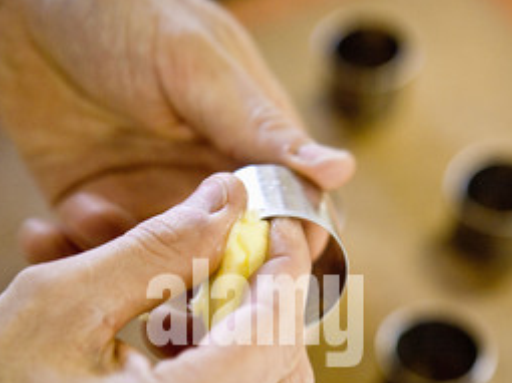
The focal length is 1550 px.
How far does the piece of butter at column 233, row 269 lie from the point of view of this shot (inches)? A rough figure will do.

Roughly 20 inches from the viewpoint.

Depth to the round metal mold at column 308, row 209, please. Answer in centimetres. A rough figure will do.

The depth is 52 centimetres.

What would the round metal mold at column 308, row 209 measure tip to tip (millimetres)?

close to 53 millimetres

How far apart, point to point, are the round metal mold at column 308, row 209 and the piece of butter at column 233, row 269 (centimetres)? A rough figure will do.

About 4 centimetres apart.

